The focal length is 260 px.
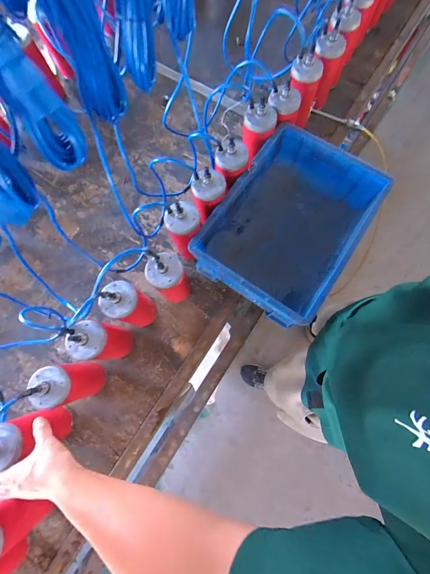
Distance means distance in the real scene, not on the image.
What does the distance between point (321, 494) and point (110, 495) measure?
1279 mm

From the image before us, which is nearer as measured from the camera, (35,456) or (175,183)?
(35,456)

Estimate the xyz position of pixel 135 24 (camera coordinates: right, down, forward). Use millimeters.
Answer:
(-110, -365, 363)

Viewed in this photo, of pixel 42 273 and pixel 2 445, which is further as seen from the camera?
pixel 42 273

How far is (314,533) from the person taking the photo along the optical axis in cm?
23.2

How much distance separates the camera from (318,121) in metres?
0.765

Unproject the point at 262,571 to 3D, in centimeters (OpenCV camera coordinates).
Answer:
(3.8, 23.2, 21.3)

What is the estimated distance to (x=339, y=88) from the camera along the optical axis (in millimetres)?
793

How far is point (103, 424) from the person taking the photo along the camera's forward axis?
1.981 feet

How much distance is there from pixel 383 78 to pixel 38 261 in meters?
1.129

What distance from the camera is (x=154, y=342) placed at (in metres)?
0.651

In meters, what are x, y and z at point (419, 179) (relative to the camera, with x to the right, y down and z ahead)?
(1.055, -0.551, 1.346)

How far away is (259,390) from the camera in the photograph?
134.1 centimetres

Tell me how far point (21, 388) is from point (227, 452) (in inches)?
39.31

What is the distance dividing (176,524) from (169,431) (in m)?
0.311

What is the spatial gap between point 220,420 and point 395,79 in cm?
149.5

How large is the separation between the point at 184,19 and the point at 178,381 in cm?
68.6

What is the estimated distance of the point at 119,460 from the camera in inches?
22.92

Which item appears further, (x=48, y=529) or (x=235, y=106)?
(x=235, y=106)

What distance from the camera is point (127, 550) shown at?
0.914 feet

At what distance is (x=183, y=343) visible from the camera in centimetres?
64.8

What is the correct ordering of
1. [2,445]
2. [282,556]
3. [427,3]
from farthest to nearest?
[427,3] > [2,445] > [282,556]

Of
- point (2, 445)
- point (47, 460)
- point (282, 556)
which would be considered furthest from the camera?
point (2, 445)
